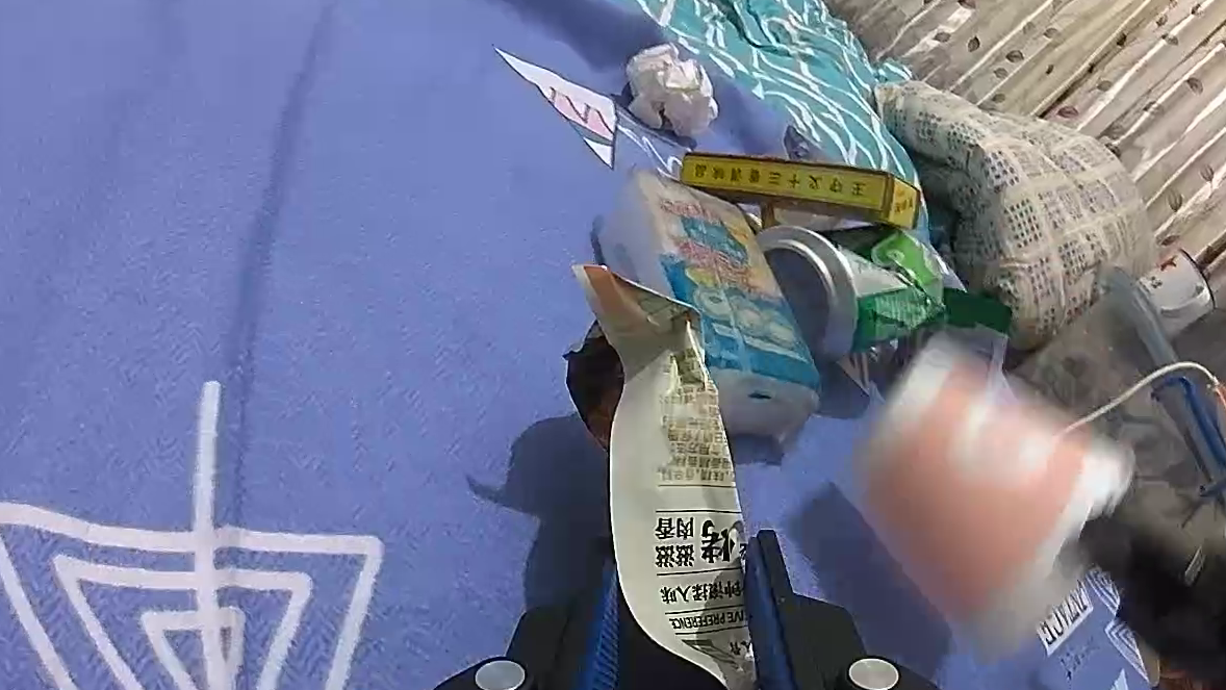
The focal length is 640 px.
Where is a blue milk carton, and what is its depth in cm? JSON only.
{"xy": [724, 299], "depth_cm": 21.1}
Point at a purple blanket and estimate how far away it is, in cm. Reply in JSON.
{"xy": [181, 225], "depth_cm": 12.2}
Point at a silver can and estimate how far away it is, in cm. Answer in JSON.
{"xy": [823, 279], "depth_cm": 25.3}
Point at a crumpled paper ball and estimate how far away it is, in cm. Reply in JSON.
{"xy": [668, 90], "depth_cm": 36.4}
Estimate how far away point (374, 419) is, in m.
0.138
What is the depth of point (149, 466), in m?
0.093
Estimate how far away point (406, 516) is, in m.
0.130
